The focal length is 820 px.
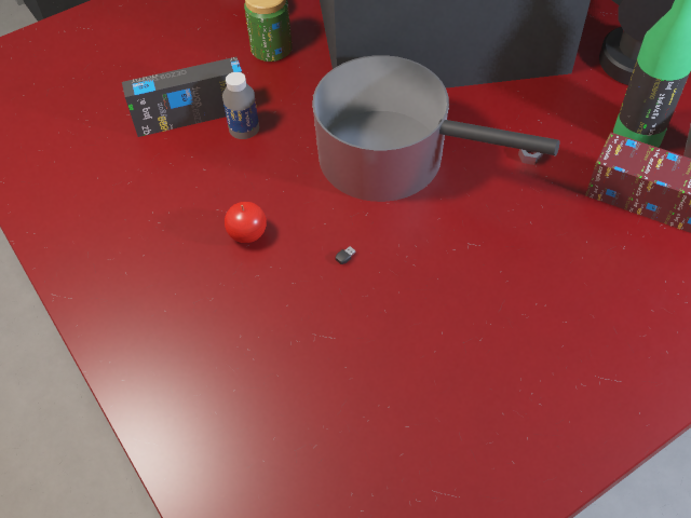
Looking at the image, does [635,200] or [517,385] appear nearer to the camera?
[517,385]

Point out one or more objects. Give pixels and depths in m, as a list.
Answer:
- pot (392,119): 1.342 m
- box (178,96): 1.297 m
- bottle (240,107): 1.274 m

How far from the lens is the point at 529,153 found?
50.09 inches

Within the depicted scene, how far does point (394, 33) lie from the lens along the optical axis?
50.43 inches

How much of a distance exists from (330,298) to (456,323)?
176mm

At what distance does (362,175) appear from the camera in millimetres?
1201

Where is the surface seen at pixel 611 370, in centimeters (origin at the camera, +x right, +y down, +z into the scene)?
(34.5, 14.5, 106.9)

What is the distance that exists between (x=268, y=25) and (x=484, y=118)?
38.9cm

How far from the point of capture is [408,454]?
1.009 m

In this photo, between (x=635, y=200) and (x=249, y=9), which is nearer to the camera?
(x=635, y=200)

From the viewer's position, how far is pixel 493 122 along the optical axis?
4.388ft

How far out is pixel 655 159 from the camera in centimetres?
118.3

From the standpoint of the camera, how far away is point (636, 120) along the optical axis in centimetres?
124.3

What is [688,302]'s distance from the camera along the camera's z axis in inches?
44.35

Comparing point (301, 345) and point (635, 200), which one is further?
point (635, 200)

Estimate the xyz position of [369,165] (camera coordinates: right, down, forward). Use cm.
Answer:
(3.5, -13.4, 118.0)

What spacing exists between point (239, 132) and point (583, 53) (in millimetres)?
614

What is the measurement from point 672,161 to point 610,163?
0.088 metres
